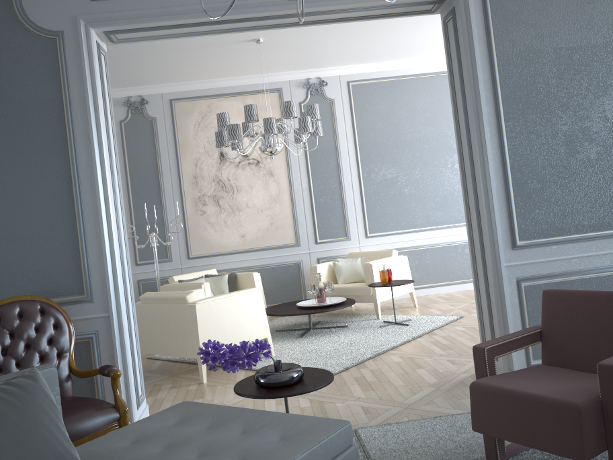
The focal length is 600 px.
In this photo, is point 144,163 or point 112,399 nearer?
point 112,399

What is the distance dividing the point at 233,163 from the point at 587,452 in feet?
17.6

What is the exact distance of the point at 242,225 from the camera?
682cm

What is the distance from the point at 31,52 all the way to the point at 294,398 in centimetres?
242

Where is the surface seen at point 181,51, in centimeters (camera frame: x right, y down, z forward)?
(-118, -168, 553)

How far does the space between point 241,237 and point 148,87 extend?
6.56 ft

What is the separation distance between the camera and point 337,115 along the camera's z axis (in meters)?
6.90

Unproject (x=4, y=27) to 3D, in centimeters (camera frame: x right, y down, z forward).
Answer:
(-159, -106, 308)

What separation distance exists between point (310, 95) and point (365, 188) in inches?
49.1

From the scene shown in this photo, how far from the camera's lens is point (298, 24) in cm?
345

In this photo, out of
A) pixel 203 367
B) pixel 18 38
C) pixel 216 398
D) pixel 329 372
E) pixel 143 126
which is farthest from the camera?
pixel 143 126

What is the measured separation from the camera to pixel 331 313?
21.3ft

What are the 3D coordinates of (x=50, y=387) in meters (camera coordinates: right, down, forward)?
(-0.80, 0.49, 1.86)

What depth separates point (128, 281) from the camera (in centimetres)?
334

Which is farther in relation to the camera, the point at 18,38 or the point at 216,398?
the point at 216,398

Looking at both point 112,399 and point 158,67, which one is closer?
point 112,399

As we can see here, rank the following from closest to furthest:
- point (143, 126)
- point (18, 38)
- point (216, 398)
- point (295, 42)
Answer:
point (18, 38) → point (216, 398) → point (295, 42) → point (143, 126)

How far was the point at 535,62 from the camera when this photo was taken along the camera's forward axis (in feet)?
10.9

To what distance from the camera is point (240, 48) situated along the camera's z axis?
5653mm

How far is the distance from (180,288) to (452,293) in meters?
3.10

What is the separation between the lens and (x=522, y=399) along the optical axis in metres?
2.09

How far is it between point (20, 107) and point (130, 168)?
144 inches

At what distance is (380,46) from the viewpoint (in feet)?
20.3
